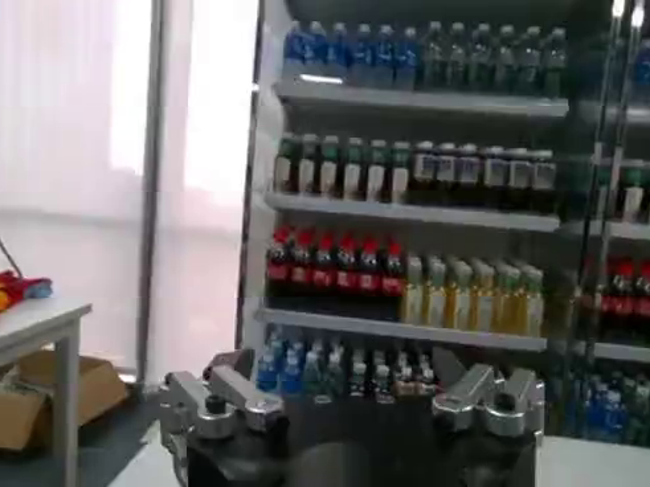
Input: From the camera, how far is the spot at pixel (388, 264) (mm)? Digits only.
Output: 1345
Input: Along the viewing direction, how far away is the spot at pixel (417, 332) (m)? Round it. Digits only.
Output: 1.30
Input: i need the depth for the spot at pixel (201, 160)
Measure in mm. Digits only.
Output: 1977
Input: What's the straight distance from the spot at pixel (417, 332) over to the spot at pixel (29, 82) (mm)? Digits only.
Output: 2073
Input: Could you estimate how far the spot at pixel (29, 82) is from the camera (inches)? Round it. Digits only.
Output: 80
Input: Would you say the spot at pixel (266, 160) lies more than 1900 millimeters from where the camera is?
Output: no
